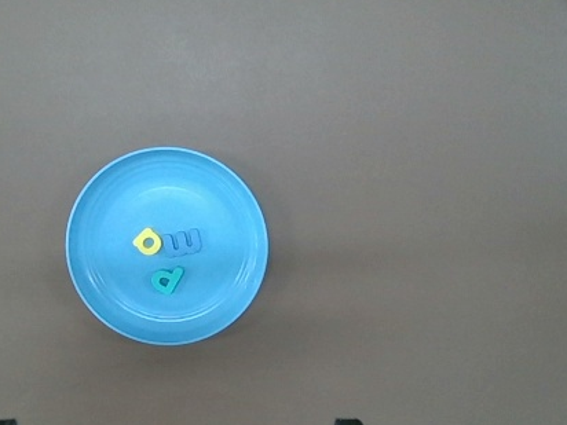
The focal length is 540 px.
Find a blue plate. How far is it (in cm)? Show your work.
Location: (98, 292)
Endpoints: (65, 246), (269, 246)
Size in pixels = 269 - 65 = 204 px
True size ≈ 19.8 cm
Depth = focal length · true size / size in pixels = 540 · 19.8 / 204 = 52.4 cm
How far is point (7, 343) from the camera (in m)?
0.556
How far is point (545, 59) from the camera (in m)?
0.522
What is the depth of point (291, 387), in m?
0.570
